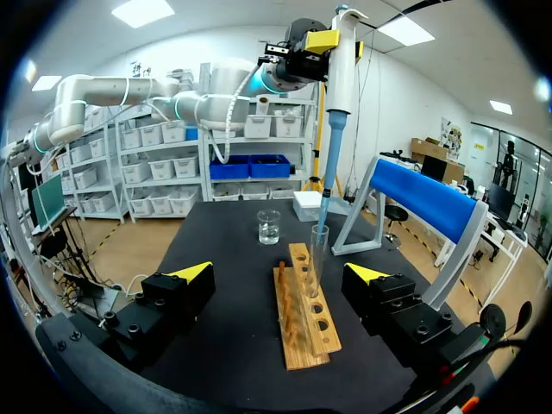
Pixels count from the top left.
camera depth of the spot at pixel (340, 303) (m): 0.32
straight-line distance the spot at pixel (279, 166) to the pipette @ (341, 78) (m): 1.72
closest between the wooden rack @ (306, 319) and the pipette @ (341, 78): pipette
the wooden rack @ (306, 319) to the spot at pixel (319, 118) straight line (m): 1.81
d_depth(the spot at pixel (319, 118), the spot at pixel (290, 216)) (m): 1.00
